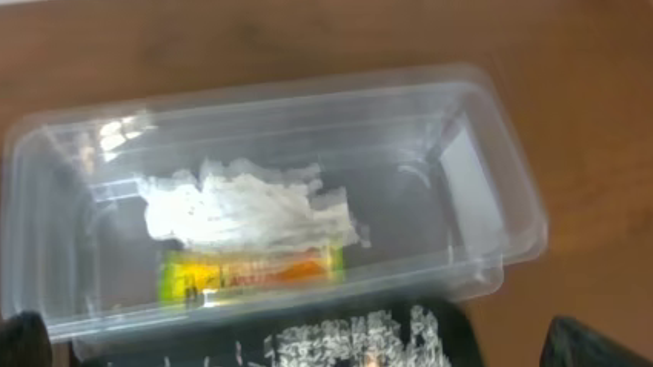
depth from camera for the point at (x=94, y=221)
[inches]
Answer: The camera is 14.8 in from the point at (x=94, y=221).
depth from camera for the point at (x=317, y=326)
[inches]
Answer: The camera is 14.8 in from the point at (x=317, y=326).
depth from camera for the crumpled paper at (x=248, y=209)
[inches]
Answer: The camera is 15.1 in from the crumpled paper at (x=248, y=209).
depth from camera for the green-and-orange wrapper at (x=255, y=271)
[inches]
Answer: The camera is 14.3 in from the green-and-orange wrapper at (x=255, y=271).
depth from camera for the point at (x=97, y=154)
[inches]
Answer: The camera is 13.1 in from the point at (x=97, y=154).
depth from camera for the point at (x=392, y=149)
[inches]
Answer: The camera is 16.8 in from the point at (x=392, y=149).
